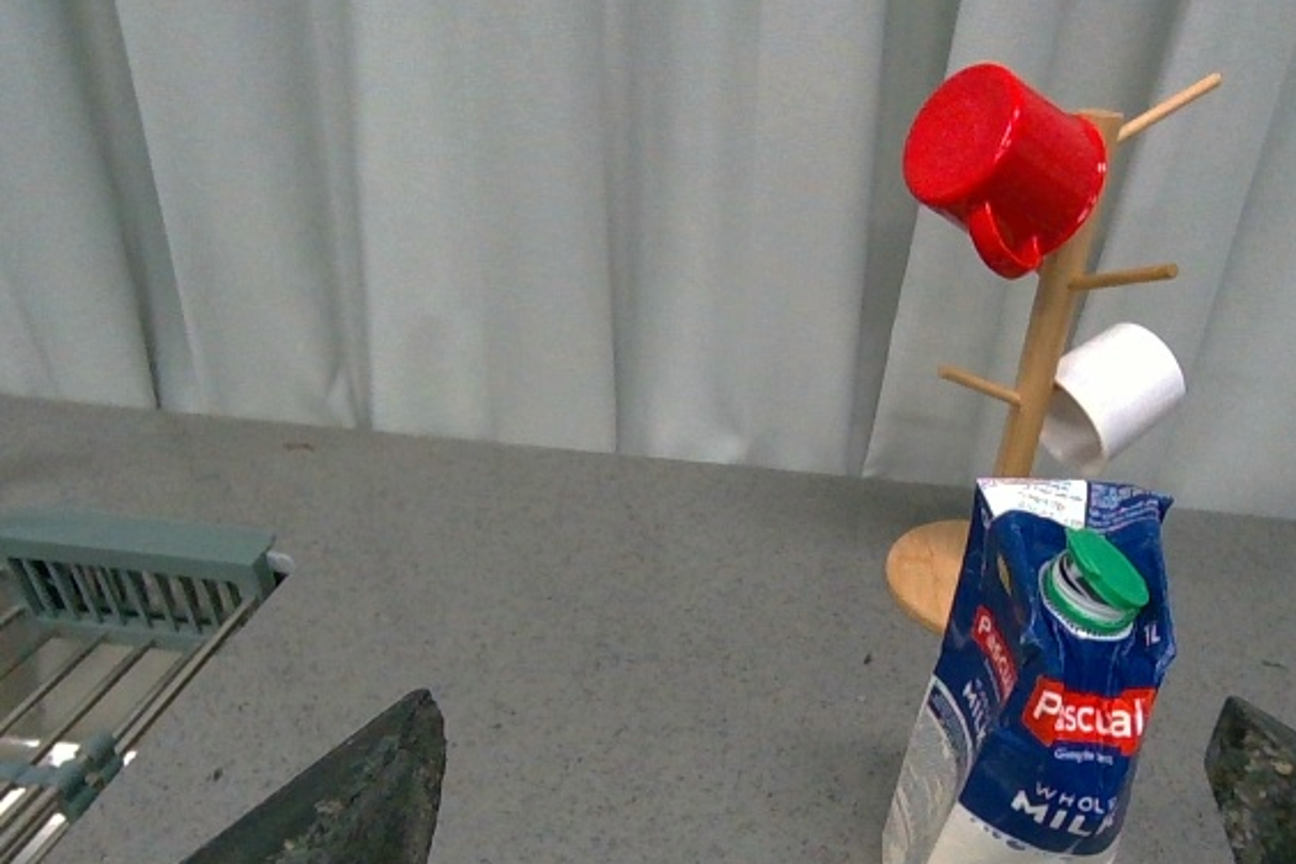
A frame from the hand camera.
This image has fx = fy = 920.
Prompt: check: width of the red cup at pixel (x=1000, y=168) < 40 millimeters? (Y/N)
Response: N

